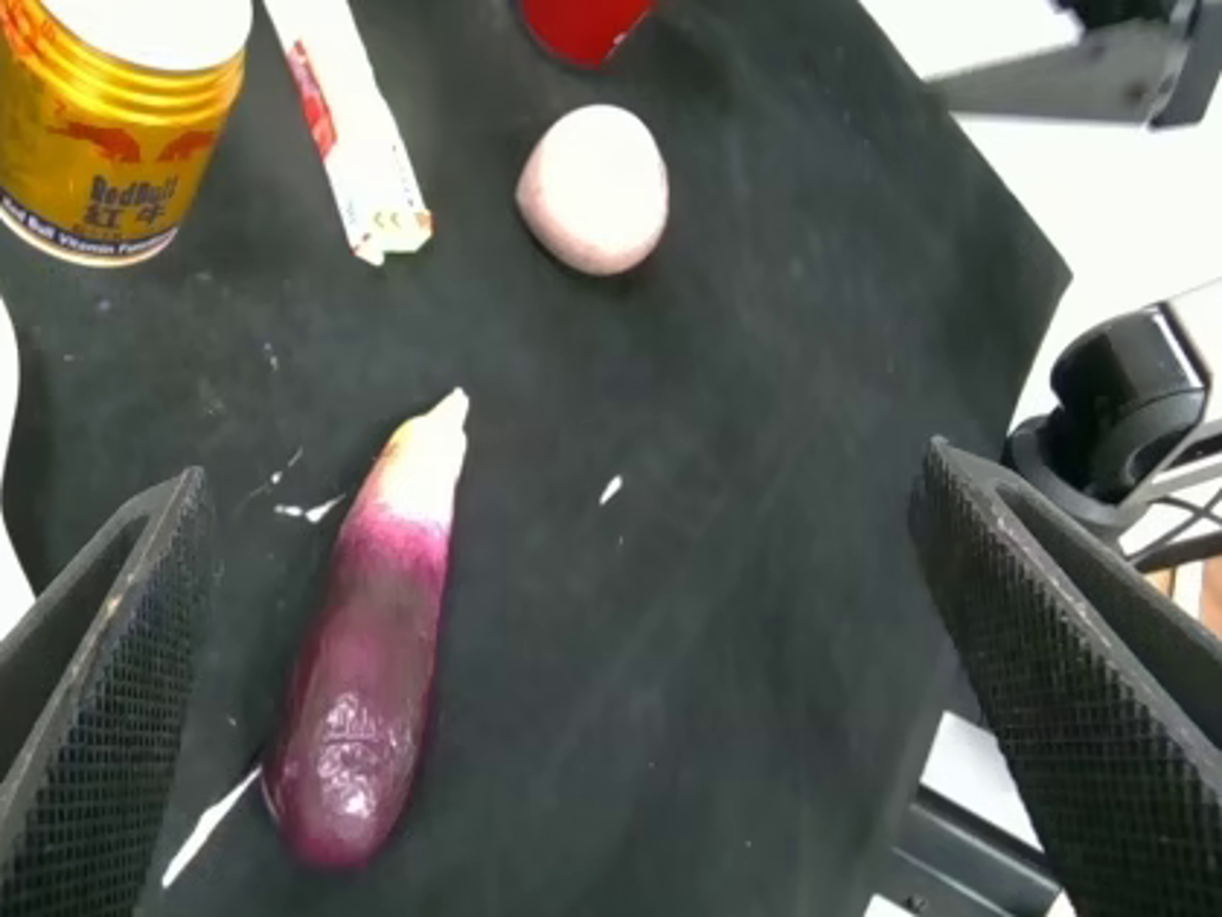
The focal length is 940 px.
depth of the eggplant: 25.9 centimetres
